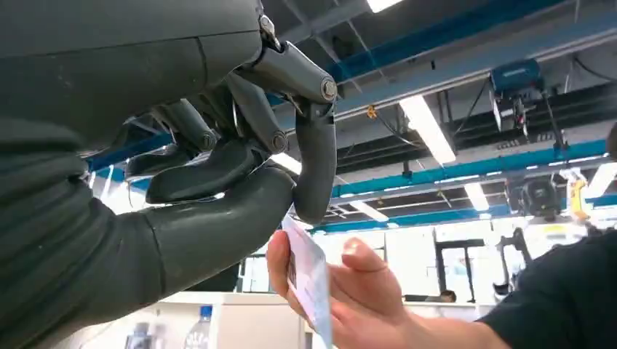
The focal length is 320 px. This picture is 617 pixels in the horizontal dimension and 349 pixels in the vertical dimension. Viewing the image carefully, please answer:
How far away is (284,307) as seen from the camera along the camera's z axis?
1.784ft

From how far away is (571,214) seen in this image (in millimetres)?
1673
